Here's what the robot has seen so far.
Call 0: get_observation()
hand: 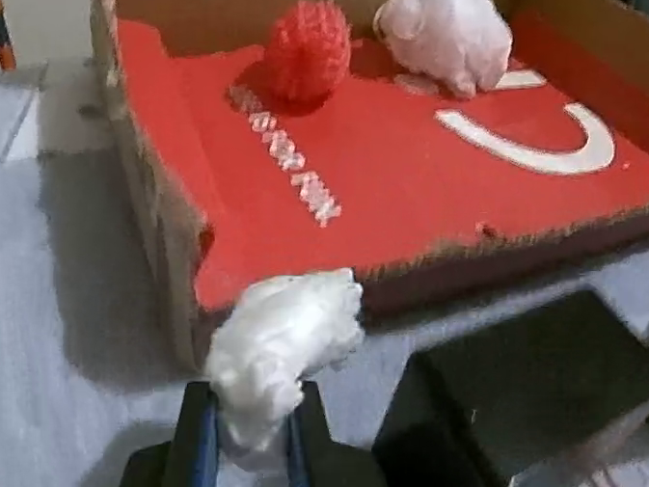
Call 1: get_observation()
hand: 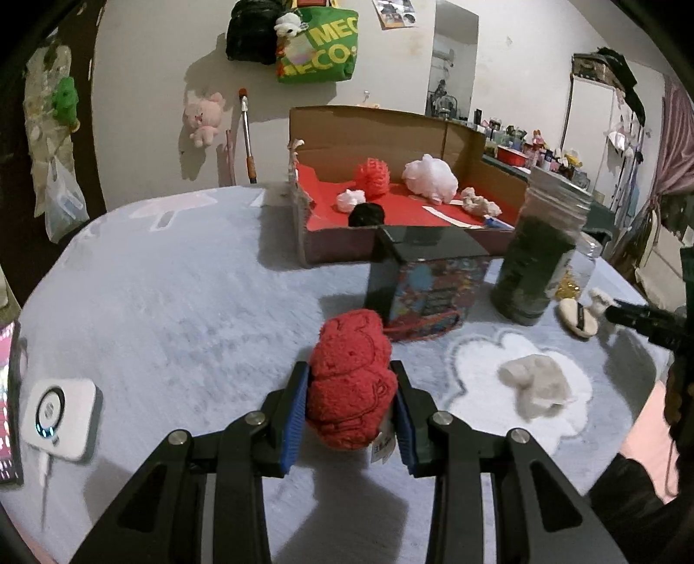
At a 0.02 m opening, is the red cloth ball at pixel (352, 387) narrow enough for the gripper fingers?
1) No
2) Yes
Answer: 1
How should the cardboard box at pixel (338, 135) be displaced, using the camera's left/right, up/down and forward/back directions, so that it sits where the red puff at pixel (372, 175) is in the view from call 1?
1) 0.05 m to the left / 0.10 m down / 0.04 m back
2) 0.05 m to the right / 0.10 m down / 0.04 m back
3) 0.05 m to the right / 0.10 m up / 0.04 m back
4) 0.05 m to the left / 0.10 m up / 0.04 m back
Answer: 2
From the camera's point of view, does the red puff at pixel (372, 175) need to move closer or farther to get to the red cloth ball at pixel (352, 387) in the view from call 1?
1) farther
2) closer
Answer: 2
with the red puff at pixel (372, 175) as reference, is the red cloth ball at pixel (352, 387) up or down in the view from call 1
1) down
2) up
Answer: 1
